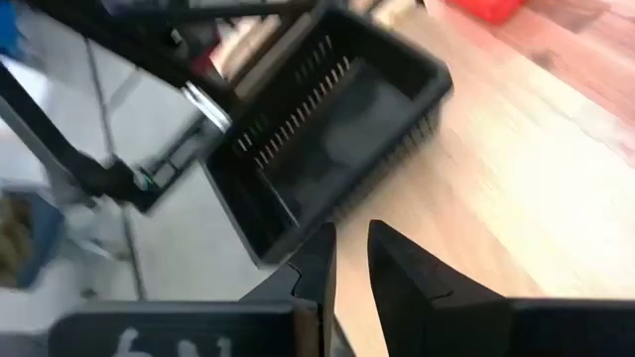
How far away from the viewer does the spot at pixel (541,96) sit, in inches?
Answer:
13.0 in
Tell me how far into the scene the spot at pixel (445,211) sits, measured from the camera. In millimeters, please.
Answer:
224 mm
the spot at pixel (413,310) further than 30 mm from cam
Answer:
yes
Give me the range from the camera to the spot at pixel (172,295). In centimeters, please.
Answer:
172.9 cm
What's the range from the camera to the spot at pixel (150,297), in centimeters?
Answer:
181.7 cm
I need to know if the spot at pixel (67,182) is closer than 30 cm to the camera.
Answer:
no
